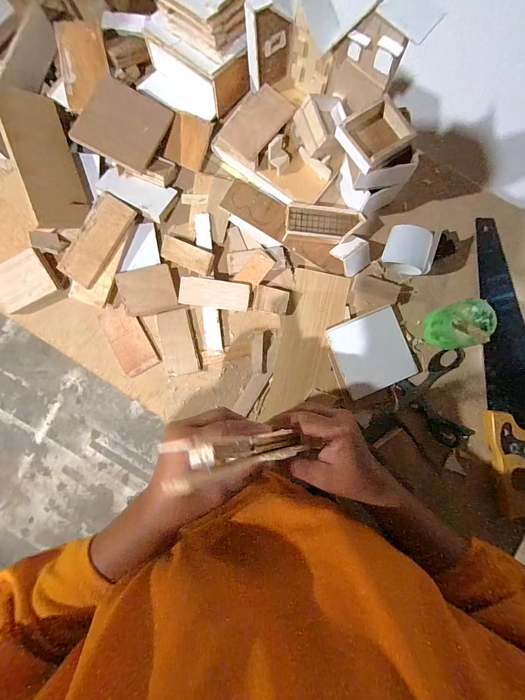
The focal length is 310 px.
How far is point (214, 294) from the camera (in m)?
0.424
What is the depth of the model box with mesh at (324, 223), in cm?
43.3
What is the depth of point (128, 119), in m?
0.414
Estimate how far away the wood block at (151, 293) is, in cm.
43.2
